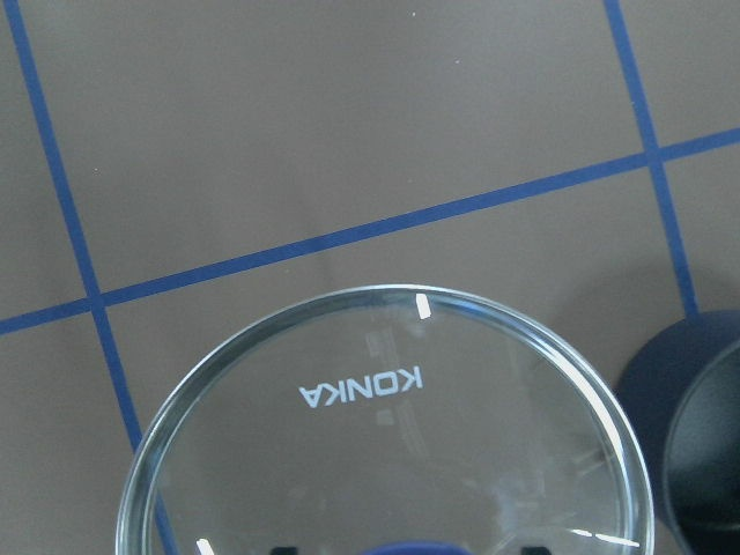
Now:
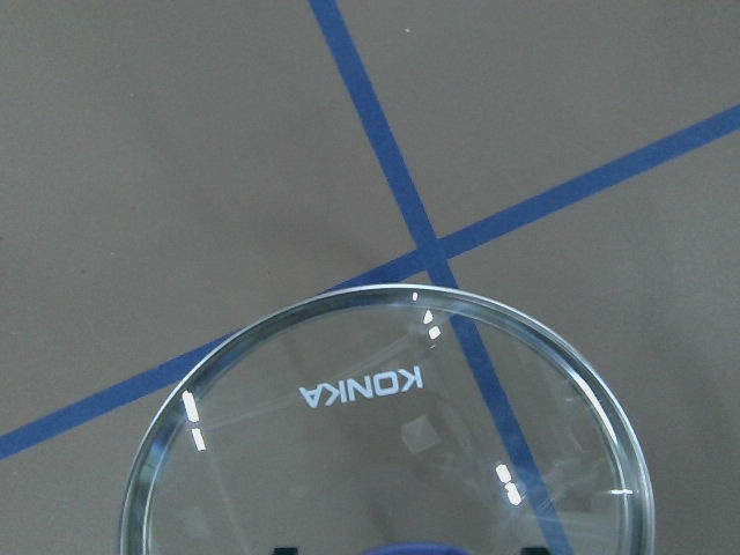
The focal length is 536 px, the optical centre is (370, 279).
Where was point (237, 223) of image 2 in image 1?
out of view
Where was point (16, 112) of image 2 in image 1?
out of view
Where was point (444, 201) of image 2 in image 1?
[109, 271]
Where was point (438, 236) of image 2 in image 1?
[103, 291]
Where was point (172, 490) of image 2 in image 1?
out of view
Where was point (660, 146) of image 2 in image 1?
[246, 258]
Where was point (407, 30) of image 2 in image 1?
[98, 168]
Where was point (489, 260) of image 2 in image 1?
[133, 312]
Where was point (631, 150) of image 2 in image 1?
[228, 258]
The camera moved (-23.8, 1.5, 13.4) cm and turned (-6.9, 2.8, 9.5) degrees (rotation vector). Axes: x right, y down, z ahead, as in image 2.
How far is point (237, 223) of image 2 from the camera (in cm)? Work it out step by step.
Match in image 1: out of view, so can't triangulate
Estimated depth ≈ 23.3 cm
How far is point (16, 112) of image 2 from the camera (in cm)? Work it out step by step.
Match in image 1: out of view, so can't triangulate
Estimated depth ≈ 22.1 cm
